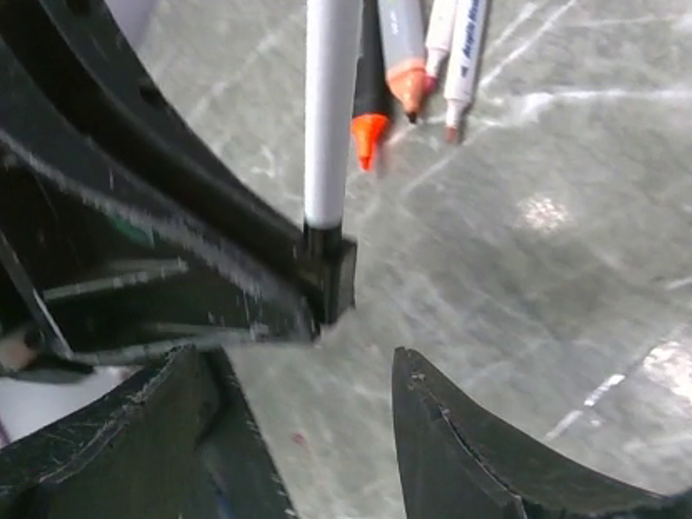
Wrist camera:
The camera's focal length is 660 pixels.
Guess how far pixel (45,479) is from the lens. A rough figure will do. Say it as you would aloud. seventy-four millimetres
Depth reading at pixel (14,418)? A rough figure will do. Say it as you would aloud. eight hundred millimetres
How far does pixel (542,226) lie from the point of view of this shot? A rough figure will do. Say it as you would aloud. two hundred eighty-eight millimetres
